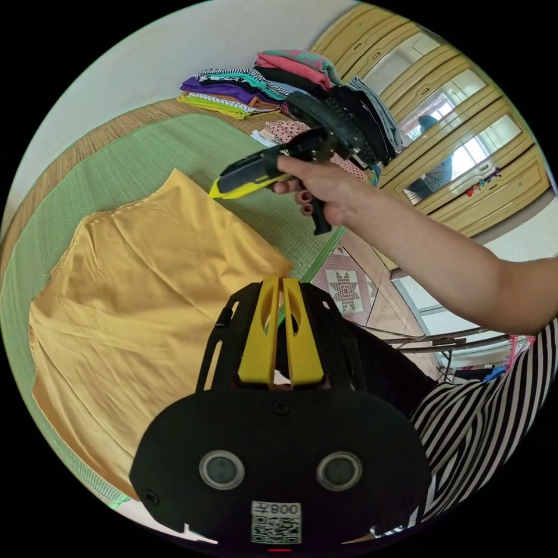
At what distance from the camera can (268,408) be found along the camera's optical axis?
4.6 cm

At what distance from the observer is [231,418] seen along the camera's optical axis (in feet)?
0.138

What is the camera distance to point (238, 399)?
0.159 feet

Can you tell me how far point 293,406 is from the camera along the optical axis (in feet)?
0.154

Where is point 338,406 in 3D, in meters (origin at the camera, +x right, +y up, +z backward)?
(0.020, -0.043, -0.046)

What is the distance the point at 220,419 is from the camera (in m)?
0.041

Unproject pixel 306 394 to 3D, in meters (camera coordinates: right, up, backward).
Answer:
(0.009, -0.040, -0.050)

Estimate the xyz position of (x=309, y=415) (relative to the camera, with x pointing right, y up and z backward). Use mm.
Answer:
(9, -44, -44)

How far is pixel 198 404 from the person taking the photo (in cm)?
4.5

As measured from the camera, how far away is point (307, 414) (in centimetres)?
4.4

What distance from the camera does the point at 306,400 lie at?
0.048 metres

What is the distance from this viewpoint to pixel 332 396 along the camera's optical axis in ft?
0.160
